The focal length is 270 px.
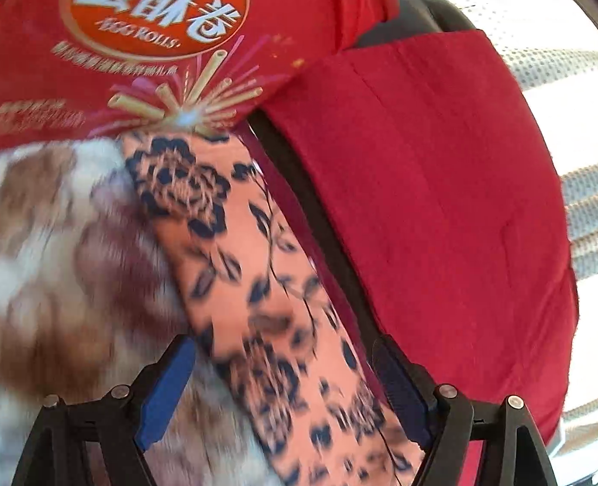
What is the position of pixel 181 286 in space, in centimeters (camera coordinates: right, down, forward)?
(-5.0, 1.8, 10.4)

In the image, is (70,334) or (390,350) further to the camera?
(390,350)

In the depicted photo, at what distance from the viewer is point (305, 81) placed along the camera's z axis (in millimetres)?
262

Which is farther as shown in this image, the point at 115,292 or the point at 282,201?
the point at 282,201

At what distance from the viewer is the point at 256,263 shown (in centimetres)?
14.8

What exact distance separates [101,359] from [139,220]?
61 millimetres

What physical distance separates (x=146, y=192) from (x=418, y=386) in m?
0.134

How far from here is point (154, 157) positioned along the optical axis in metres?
0.115

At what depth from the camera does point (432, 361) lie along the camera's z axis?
1.020 ft

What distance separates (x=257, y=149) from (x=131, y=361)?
182 mm

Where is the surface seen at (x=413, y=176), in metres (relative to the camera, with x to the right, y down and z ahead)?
(0.135, -0.080, 0.285)

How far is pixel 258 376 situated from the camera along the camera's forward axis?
116 mm

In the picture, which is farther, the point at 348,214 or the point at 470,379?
the point at 470,379

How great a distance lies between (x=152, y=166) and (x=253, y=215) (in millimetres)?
70

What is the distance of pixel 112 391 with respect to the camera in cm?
5.6

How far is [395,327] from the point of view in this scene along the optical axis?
0.296 m

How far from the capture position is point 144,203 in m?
0.103

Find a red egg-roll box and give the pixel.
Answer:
(121, 45)

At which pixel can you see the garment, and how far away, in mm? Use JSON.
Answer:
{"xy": [249, 281], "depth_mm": 139}
